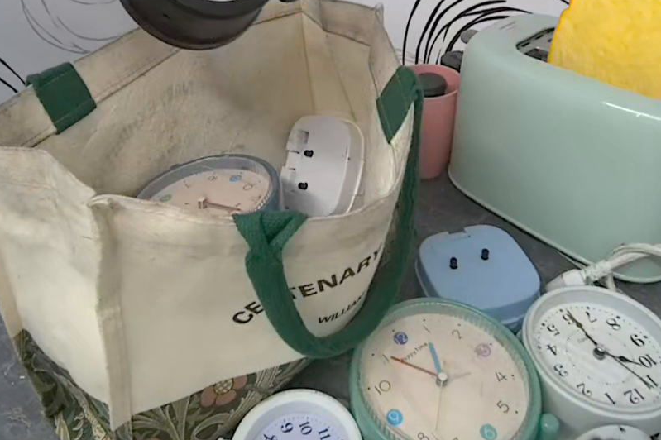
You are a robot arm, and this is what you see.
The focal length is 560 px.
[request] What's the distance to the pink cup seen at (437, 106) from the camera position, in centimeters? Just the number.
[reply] 56.5
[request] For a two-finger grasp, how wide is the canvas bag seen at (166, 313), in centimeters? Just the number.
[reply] 29.1
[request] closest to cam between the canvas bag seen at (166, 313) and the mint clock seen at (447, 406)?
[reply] canvas bag
